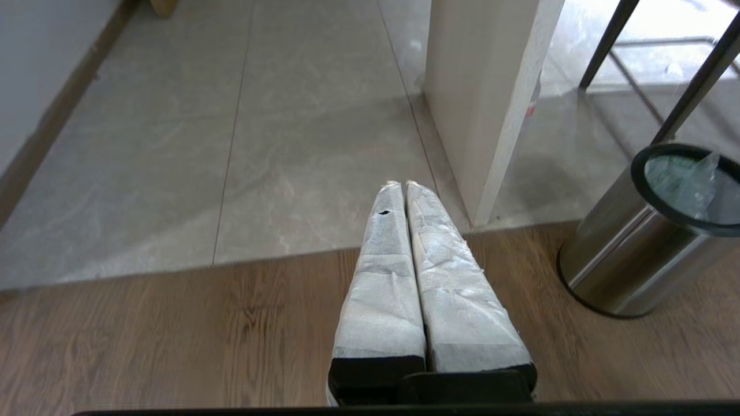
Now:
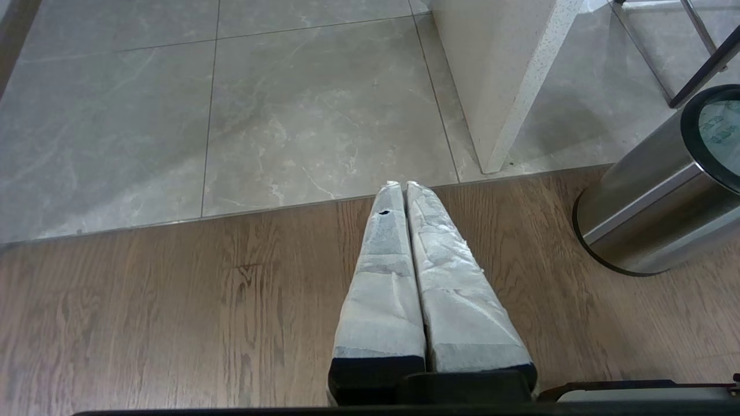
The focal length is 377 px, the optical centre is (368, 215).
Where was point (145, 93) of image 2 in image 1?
[170, 157]
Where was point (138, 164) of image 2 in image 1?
[158, 216]
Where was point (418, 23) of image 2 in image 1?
[412, 103]
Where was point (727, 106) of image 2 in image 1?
[671, 161]
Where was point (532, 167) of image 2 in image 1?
[517, 221]
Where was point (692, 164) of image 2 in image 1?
[647, 207]
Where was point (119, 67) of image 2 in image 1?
[149, 136]
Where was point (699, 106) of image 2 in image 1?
[645, 159]
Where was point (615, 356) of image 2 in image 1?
[608, 397]
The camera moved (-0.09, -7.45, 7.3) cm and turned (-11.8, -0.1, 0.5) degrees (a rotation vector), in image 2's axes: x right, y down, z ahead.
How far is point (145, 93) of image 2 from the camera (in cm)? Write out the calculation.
Same point in image 1: (170, 157)
Lens distortion: small
Corrected for the turn = (170, 157) rotated by (11.8, 0.1, -0.5) degrees = (159, 76)
Parallax in y = 76 − 93 = -17 px
Pixels from centre = 76 − 215 = -139 px
Depth = (focal length × move down − pixels from centre × move ahead) ÷ parallax = (377 × (-7.45) − (-139) × 7.3) ÷ (-17) = (-2808.65 − (-1014.7)) ÷ (-17) = -1793.95 ÷ (-17) = 105.5 cm
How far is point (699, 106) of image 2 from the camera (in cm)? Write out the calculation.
Same point in image 1: (645, 159)
Lens distortion: small
Corrected for the turn = (645, 159) rotated by (11.8, 0.1, -0.5) degrees = (660, 73)
Parallax in x = 660 − 699 = -39 px
Pixels from centre = 660 − 368 = 292 px
Depth = (focal length × move right − pixels from centre × move ahead) ÷ parallax = (377 × (-0.09) − 292 × 7.3) ÷ (-39) = (-33.93 − 2131.6) ÷ (-39) = -2165.53 ÷ (-39) = 55.5 cm
